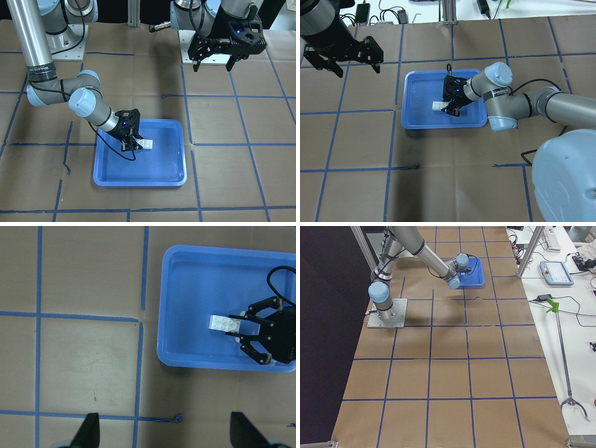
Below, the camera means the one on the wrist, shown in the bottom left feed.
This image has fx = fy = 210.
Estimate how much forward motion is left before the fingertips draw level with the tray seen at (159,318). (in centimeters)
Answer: 31.8
